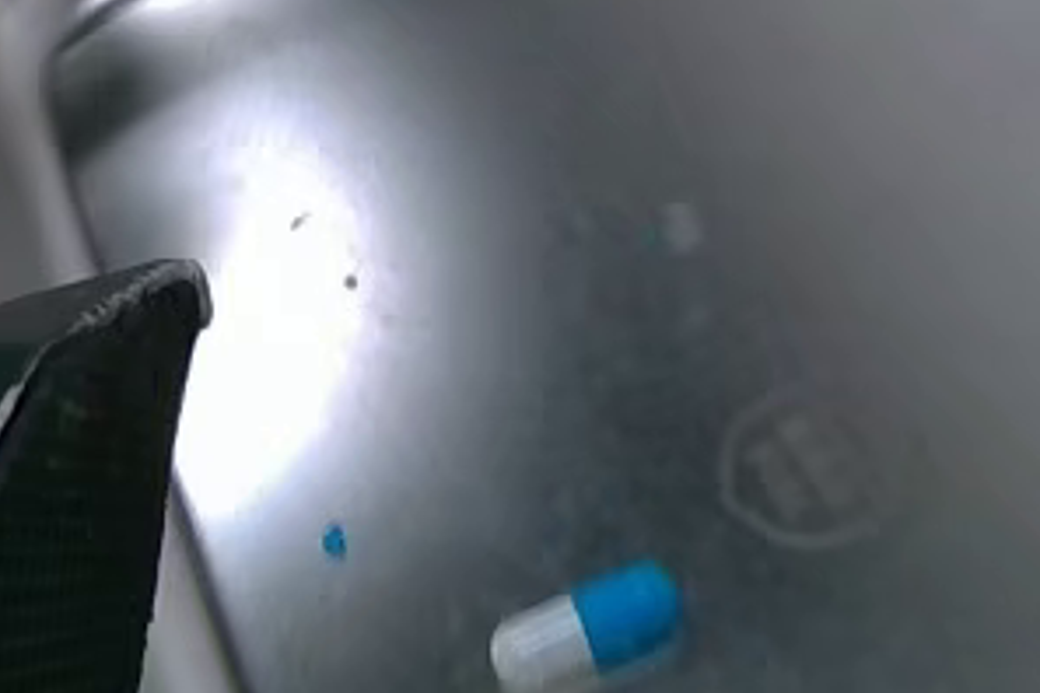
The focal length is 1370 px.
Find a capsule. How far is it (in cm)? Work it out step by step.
Location: (618, 621)
Opposite edges: (499, 681), (676, 597)
Size in pixels = sqrt((676 - 499)^2 + (681 - 597)^2) = 196 px
Actual size ≈ 2.1 cm
Depth = focal length * actual size / size in pixels = 1370 * 2.1 / 196 = 14.7 cm
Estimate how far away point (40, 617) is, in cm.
7.1
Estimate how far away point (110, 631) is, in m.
0.08
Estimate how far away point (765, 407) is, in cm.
16.1
